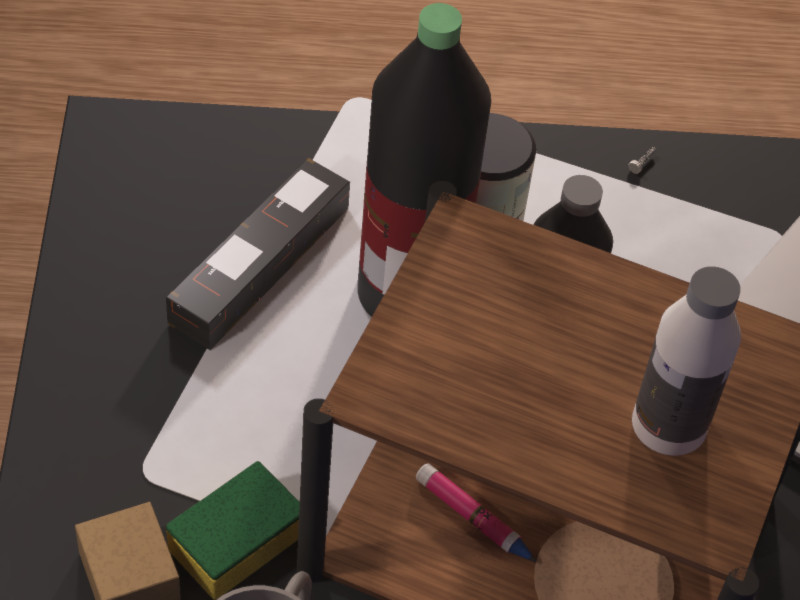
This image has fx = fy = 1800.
Q: I'm wondering how far the bottle seen at [689, 364] is from the box seen at [257, 253]. Answer in centimetres.
A: roughly 49 cm
Q: Which one is less deep in the scene, the bottle seen at [689, 364] or the sponge seen at [235, 529]?
A: The bottle is nearer the lens.
Q: Tell me if the surface at [241, 554] is farther away than the surface at [17, 286].
A: no
Q: Is the surface at [662, 368] nearer to the camera than the surface at [212, 343], or the other way round?
A: Going with the surface at [662, 368].
